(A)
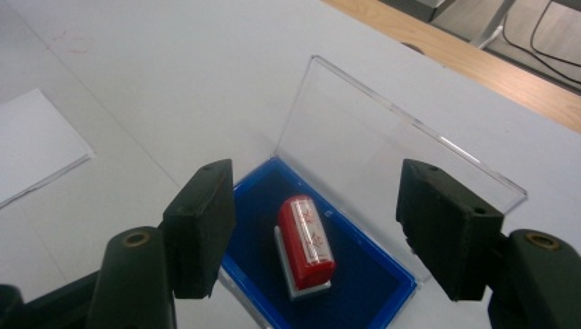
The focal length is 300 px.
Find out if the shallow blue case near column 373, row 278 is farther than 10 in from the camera nope
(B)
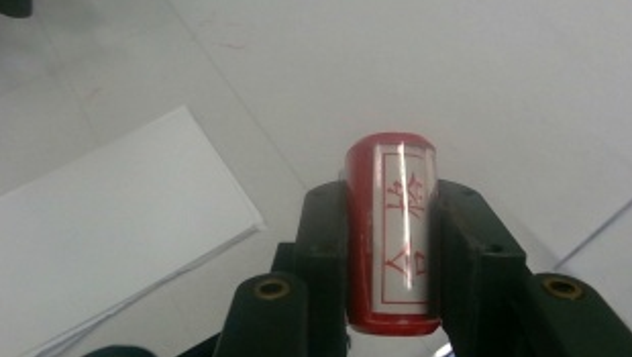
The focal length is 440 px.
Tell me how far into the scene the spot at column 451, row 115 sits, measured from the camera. 10.9 in
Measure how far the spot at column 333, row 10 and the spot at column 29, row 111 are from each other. 8.8 in
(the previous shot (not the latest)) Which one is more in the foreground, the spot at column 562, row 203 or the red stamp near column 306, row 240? the red stamp near column 306, row 240
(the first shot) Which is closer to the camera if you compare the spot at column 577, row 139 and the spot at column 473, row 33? the spot at column 577, row 139
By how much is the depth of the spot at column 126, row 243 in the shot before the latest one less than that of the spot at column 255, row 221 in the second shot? 7.2 in
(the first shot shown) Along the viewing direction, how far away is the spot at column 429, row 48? 15.0 in
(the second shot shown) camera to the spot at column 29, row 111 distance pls 12.4 in
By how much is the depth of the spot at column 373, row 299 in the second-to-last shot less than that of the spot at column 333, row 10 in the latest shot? 6.3 in
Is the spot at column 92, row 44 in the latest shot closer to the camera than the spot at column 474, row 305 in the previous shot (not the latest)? nope
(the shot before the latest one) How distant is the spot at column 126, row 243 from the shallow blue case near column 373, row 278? 6.4 in
